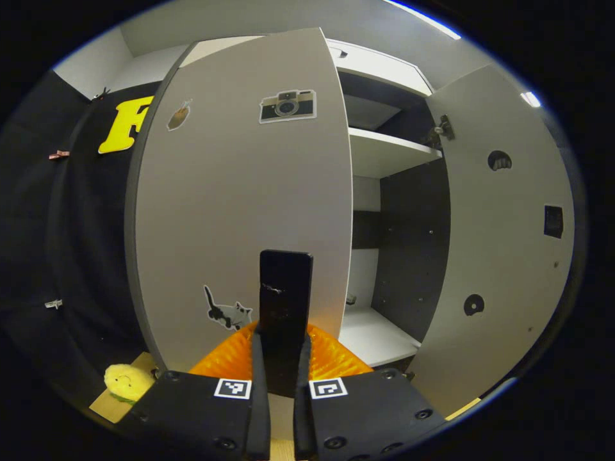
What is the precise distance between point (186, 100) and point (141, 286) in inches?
10.06

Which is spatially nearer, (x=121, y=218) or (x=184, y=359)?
(x=184, y=359)

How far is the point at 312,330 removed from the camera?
0.411ft

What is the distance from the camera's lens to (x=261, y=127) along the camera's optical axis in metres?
0.155

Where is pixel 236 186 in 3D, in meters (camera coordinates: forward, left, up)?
(0.158, 0.057, 0.042)

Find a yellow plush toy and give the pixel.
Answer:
[126, 381]

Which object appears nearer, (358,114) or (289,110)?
(289,110)

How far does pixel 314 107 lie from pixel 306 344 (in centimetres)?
20.4

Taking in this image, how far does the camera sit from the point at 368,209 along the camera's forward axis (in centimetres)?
54.1

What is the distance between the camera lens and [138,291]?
165 mm

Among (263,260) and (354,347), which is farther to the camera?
(354,347)

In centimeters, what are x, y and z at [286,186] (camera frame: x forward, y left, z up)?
(15.5, 1.6, 3.9)

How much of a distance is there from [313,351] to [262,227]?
108 millimetres

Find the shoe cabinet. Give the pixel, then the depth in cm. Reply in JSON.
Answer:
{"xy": [387, 150], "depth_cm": 31.1}

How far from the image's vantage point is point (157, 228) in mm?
163

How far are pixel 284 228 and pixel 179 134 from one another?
0.523 feet

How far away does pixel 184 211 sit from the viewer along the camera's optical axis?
16.1 cm

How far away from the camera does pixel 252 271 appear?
0.521 ft

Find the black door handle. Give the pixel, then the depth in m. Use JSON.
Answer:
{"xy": [285, 301], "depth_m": 0.108}

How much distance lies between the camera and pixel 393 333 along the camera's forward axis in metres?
0.387
